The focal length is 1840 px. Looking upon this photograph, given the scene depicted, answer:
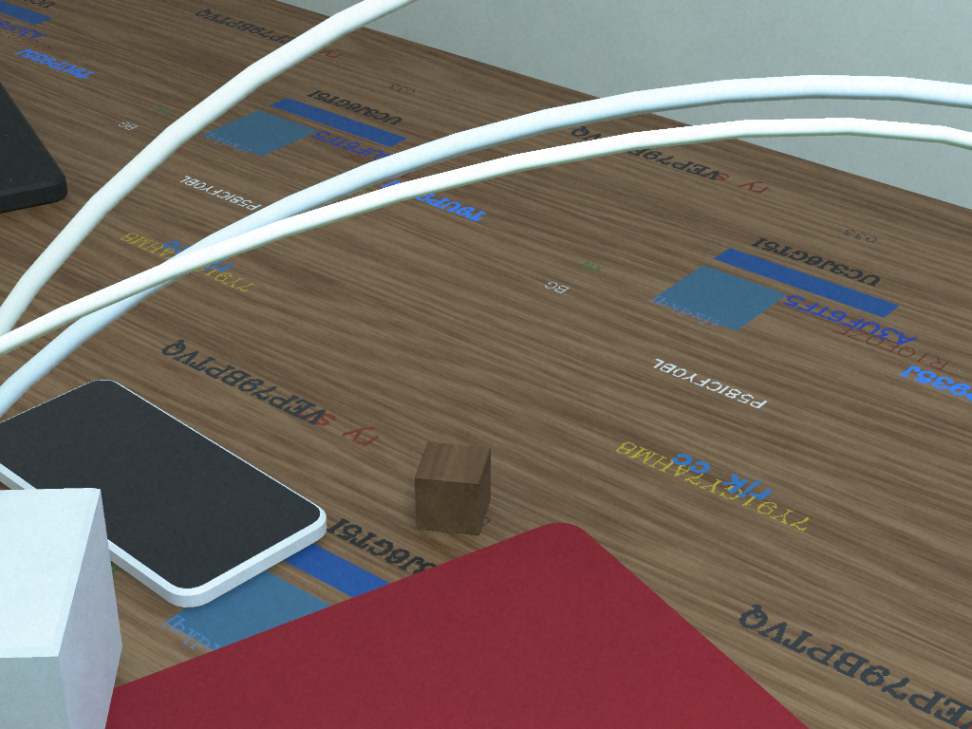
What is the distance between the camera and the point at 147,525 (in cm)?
65.8

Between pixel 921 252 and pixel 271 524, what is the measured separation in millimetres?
357

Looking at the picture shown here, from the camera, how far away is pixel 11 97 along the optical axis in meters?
1.017

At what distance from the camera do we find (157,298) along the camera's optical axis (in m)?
0.819

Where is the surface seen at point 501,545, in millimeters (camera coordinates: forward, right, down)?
(659, 6, 65)

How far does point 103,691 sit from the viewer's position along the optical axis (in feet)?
1.887

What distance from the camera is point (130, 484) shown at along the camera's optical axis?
0.680 m

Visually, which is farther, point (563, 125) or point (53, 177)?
point (53, 177)

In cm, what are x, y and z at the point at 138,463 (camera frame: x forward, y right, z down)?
(69.2, -13.1, 3.7)

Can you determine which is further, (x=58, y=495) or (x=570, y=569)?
(x=570, y=569)

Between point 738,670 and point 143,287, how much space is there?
26.4 centimetres

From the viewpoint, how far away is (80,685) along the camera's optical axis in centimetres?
53.8

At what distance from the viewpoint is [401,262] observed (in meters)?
0.847

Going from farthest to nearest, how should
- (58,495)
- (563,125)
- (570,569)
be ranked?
(570,569)
(58,495)
(563,125)

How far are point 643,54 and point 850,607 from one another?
17.00 inches

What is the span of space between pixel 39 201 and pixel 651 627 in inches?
16.73

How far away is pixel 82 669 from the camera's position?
54.1 centimetres

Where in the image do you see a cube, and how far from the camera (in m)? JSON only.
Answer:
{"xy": [453, 488], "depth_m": 0.656}
